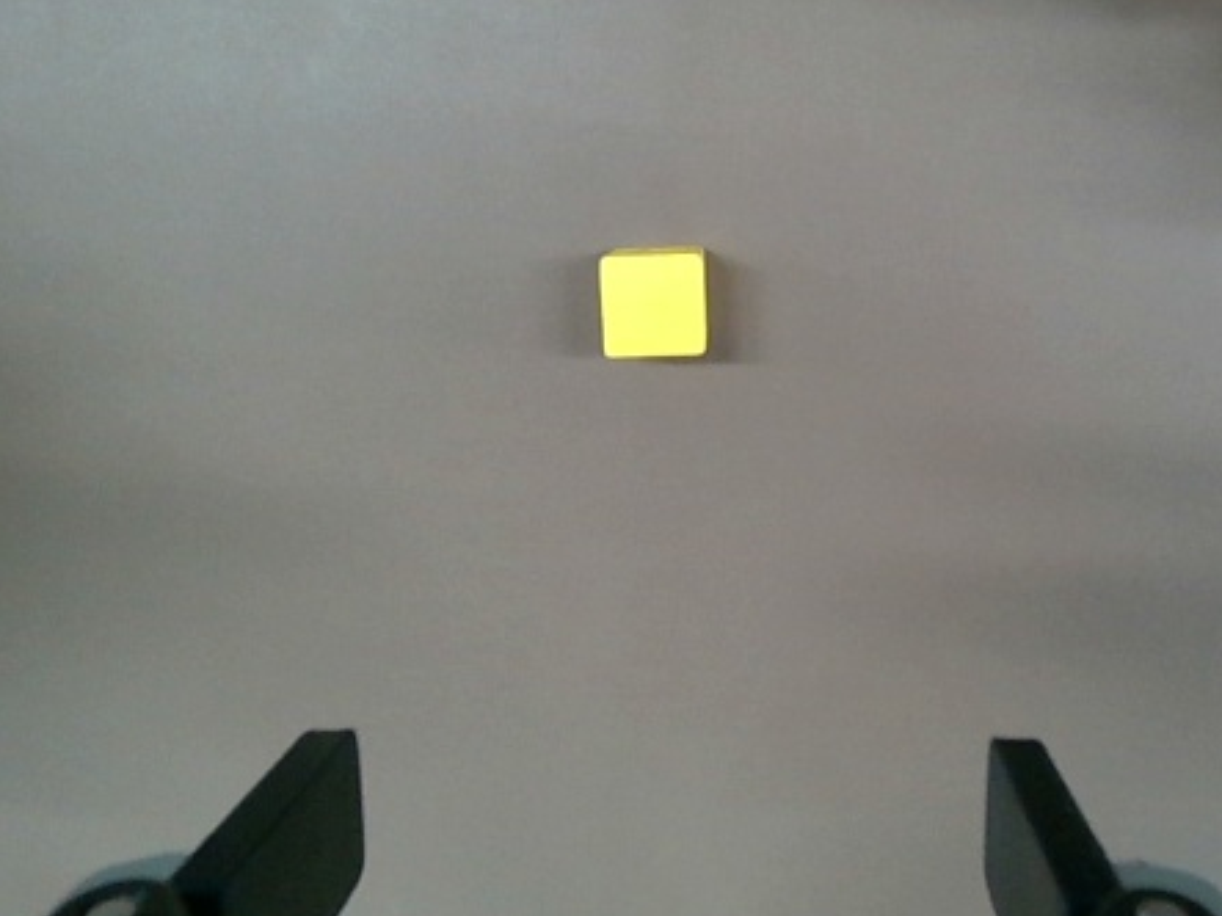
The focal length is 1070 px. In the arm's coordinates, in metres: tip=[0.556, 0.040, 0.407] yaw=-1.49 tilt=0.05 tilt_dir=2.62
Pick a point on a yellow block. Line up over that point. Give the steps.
Yellow block: pixel (652, 288)
Spot straight below the gripper: (748, 367)
Gap right in the image ≈ -0.044 m
Gap up in the image ≈ 0.047 m
Image right, in the arm's axes = (cos(yaw), sin(yaw)) = (cos(-1.49), sin(-1.49)) = (0.081, -0.997)
Image up, in the arm's axes = (-sin(yaw), cos(yaw)) = (0.997, 0.081)
Move = gap right × image right + gap up × image up = -0.044 × (0.081, -0.997) + 0.047 × (0.997, 0.081) = (0.043, 0.048) m
New position = tip + move = (0.556, 0.040) + (0.043, 0.048) = (0.599, 0.088) m
Length of the move = √(0.043² + 0.048²) = 0.064 m
Lined up to begin with (within 0.02 m)? 0.064 ≥ 0.02, so no
